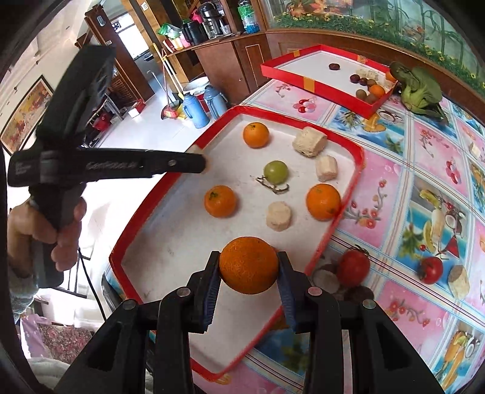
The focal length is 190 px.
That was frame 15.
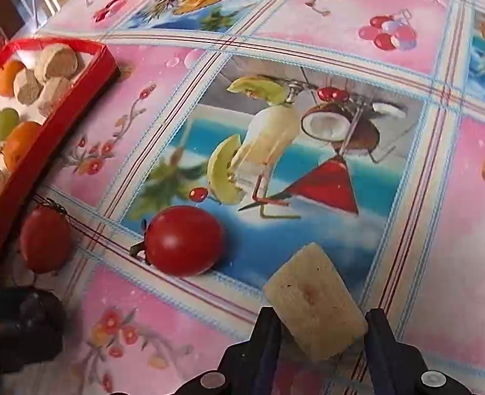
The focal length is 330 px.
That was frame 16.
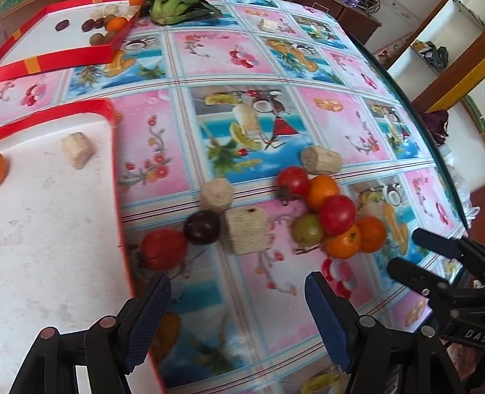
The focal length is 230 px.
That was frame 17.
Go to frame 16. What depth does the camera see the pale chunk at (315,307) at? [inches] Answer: 3.9 inches
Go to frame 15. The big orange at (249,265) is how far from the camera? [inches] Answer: 3.9 inches
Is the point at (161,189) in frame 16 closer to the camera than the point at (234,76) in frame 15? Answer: yes
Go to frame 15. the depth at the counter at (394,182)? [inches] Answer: 7.2 inches
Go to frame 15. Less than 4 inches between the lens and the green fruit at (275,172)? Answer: no
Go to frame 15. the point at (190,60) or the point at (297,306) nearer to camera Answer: the point at (297,306)
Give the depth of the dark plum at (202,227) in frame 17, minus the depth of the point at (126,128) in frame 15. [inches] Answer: -85.8 inches
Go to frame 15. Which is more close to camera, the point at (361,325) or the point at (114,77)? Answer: the point at (361,325)
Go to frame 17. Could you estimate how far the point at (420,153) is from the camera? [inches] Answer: 13.5 inches
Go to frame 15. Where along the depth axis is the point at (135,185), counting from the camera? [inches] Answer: 60.9 inches
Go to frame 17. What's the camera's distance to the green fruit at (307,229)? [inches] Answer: 7.1 inches
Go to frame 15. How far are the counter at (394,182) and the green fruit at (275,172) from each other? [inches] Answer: 6.2 inches
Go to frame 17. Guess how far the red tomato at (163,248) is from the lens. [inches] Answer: 5.5 inches
